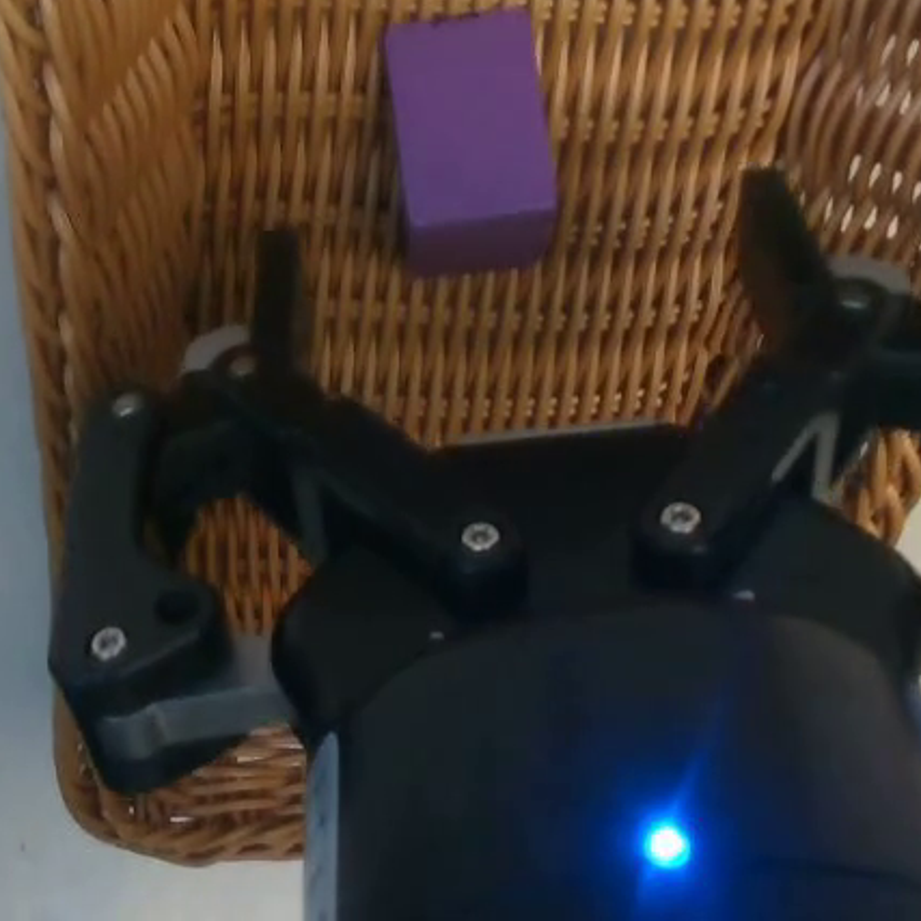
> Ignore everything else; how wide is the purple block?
About 3.0 cm.
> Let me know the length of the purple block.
About 5.2 cm.
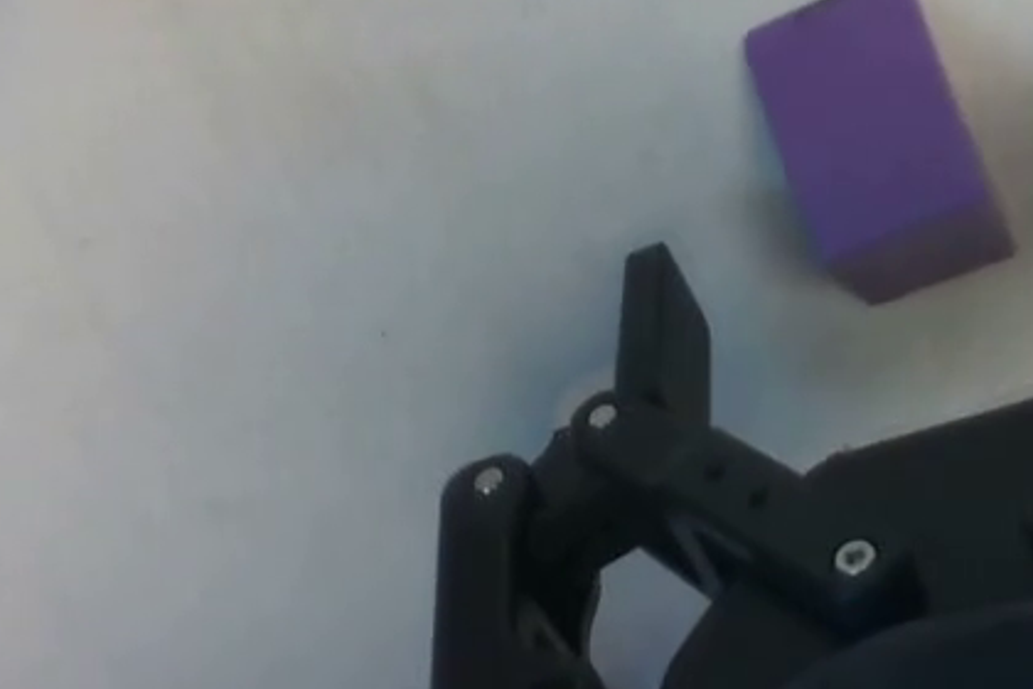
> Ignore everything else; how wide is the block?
About 2.9 cm.
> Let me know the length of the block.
About 5.3 cm.
